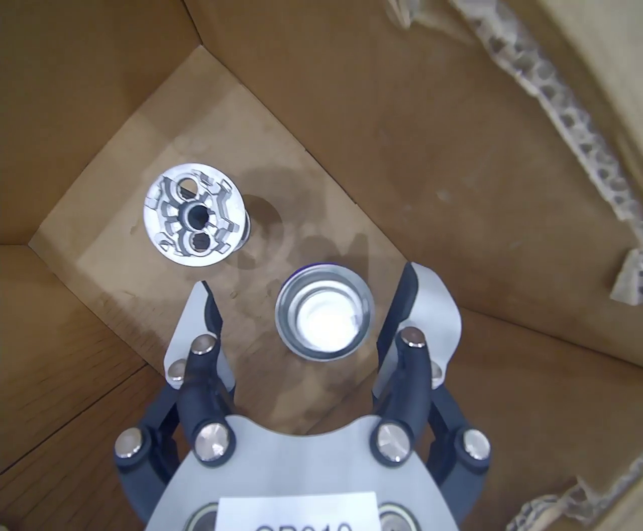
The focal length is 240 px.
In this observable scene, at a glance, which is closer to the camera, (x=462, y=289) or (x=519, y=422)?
(x=519, y=422)

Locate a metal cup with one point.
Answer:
[324,318]

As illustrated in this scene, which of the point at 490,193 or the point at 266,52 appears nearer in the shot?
the point at 490,193

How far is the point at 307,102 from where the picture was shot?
13.4 centimetres

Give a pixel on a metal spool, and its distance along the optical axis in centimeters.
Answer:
(192, 223), 14.1 centimeters

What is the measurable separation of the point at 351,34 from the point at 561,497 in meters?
0.166

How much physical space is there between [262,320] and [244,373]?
49 mm

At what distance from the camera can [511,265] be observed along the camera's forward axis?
0.104 metres

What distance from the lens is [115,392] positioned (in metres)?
0.162

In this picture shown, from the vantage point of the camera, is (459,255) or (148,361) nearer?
(459,255)

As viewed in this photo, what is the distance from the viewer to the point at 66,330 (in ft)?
0.536

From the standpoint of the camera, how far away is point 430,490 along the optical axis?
0.050 meters

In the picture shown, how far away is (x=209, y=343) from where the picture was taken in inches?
3.23

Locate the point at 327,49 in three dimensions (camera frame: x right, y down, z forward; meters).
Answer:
(0.004, -0.082, 0.089)

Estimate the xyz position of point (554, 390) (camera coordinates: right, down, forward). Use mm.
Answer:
(105, 56, 100)

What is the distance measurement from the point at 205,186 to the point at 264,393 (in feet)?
0.561

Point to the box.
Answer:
(427, 126)

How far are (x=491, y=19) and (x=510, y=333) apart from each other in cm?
15.4

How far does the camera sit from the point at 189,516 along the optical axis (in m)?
0.047

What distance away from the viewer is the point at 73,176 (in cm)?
17.9
